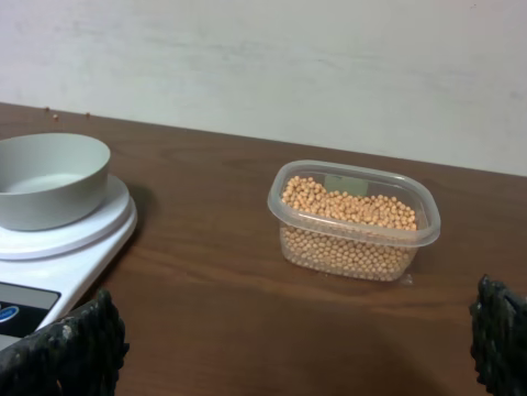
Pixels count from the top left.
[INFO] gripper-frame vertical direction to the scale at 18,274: down
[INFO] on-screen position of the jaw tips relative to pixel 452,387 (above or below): above
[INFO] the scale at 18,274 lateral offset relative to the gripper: 21.8 centimetres left
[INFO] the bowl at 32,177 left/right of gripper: left
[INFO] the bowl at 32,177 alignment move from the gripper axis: 26.3 centimetres left, then 6.1 centimetres down
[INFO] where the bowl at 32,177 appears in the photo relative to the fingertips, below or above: above
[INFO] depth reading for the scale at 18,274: 28.2 centimetres
